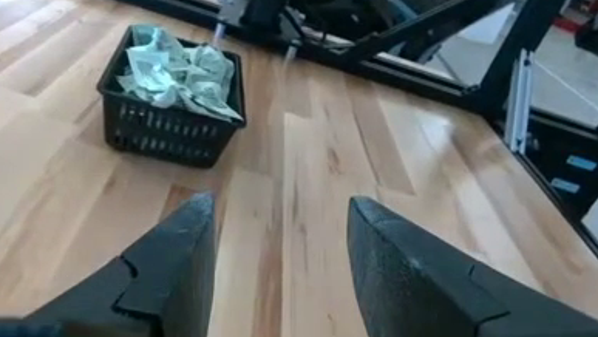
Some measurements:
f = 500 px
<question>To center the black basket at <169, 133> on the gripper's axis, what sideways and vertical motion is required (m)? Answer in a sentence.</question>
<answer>Move the gripper 0.068 meters left and 0.073 meters down.</answer>
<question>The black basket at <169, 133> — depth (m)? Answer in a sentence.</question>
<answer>It's about 0.381 meters away.</answer>
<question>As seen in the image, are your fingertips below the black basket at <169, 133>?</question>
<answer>Yes.</answer>
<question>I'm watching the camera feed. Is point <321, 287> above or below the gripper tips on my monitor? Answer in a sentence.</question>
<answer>Point <321, 287> appears below the gripper tips in the camera image.</answer>
